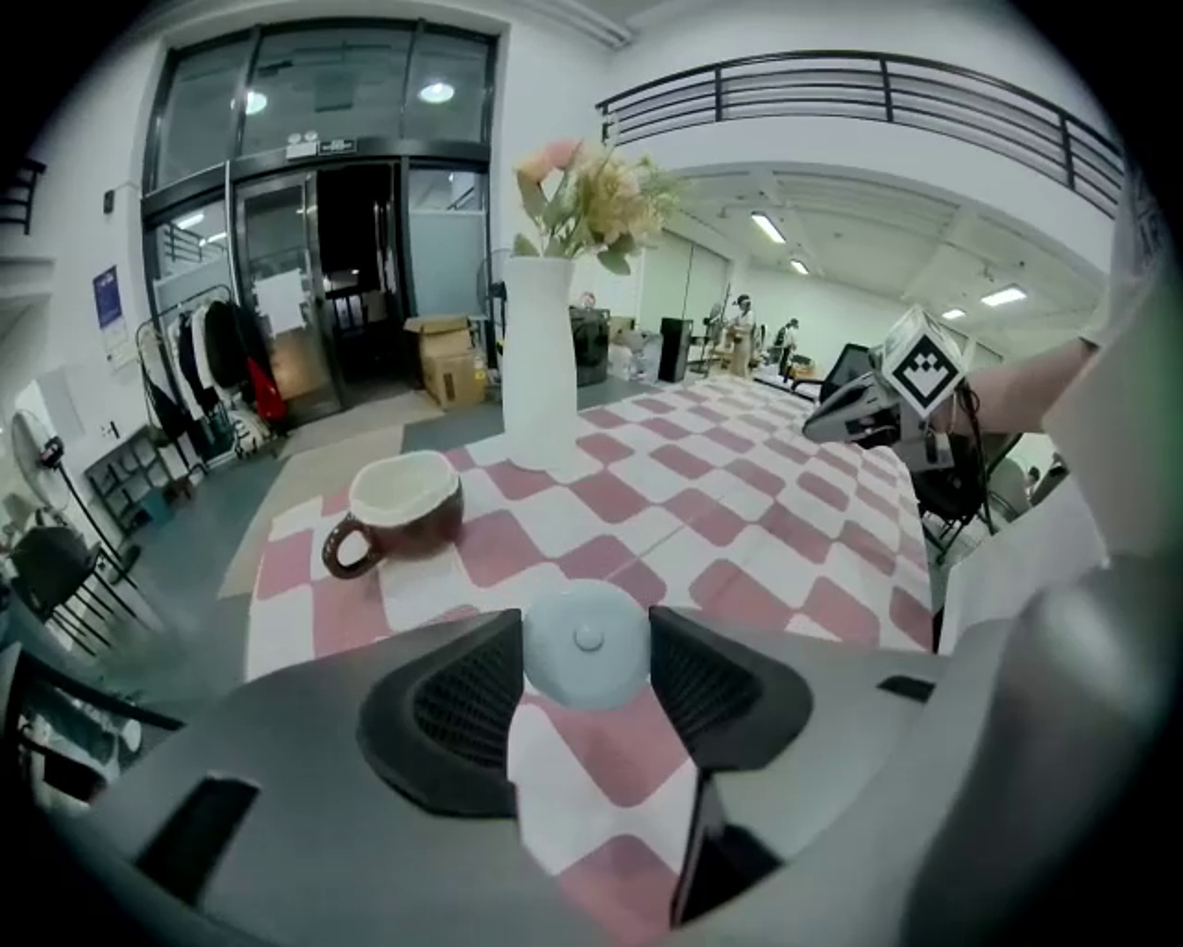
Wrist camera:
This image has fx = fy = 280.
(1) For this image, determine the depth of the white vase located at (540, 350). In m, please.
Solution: approx. 0.269m
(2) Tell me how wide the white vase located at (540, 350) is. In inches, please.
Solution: approx. 3.0in
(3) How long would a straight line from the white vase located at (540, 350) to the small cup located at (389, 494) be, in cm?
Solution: approx. 19.7cm
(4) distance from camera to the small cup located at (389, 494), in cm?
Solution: approx. 20.5cm
